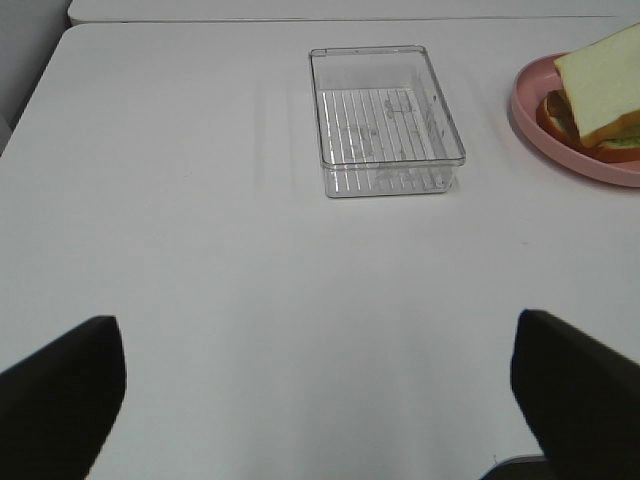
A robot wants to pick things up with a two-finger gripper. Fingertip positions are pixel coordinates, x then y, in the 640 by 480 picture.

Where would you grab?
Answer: [[414, 126], [460, 125]]

